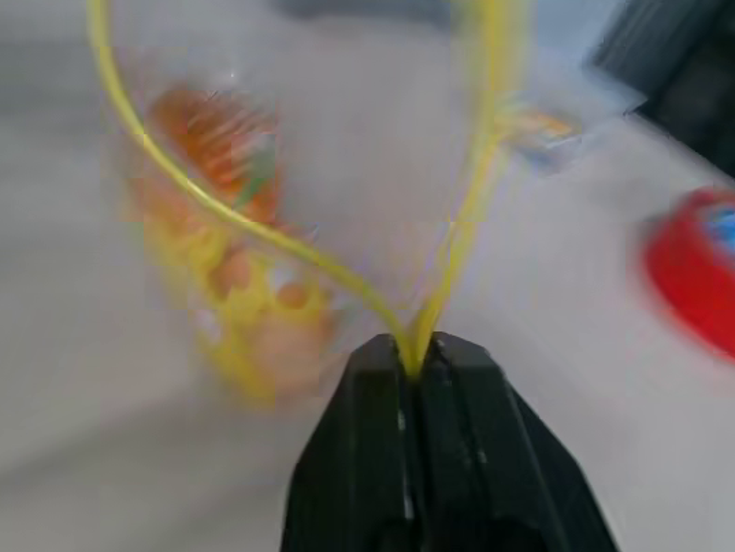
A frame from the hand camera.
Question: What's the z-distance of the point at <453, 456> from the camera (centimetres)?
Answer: Estimated at 6.4 cm.

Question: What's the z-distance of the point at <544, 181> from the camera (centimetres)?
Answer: Estimated at 37.1 cm.

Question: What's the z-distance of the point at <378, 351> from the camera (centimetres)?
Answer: Estimated at 8.4 cm.

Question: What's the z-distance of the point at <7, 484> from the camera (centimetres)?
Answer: Estimated at 13.7 cm.

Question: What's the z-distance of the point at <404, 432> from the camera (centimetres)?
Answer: Estimated at 7.0 cm.

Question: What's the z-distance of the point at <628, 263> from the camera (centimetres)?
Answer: Estimated at 33.7 cm.

